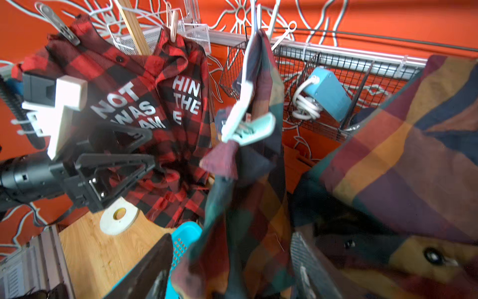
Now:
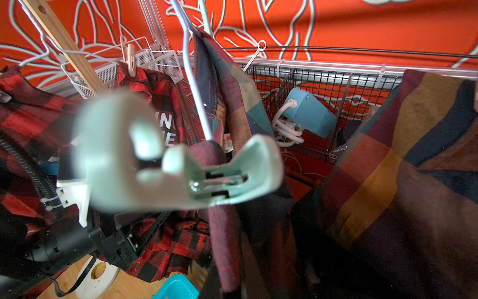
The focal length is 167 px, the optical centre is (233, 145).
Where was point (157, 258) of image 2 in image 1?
[172, 208]
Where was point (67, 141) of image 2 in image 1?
[116, 89]
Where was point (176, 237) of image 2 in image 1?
[190, 194]
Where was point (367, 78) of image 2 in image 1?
[387, 67]
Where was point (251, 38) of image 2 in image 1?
[282, 19]
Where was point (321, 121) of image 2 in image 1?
[338, 103]
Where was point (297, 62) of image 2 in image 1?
[323, 46]
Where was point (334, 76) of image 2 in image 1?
[357, 63]
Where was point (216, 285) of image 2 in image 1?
on the gripper
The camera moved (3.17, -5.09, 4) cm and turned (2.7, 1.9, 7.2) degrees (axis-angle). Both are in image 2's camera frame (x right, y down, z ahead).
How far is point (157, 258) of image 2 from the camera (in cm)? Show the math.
In image 1: (172, 208)
Lens distortion: small, but non-square pixels can throw off triangulation
Depth ≈ 46.4 cm
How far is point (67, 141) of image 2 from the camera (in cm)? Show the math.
In image 1: (116, 89)
Lens distortion: small
With the camera's turn undone = (116, 89) rotated by (-2.7, -1.9, -7.2) degrees = (103, 112)
Disparity in x = 103 - 67 = 36 px
Pixels from centre = 103 - 233 = -130 px
Depth = (focal length · move right - pixels from centre · move ahead) / disparity = (167 · 3.17 - (-130) · 4) / 36 = (529.39 - (-520)) / 36 = 1049.39 / 36 = 29.1 cm
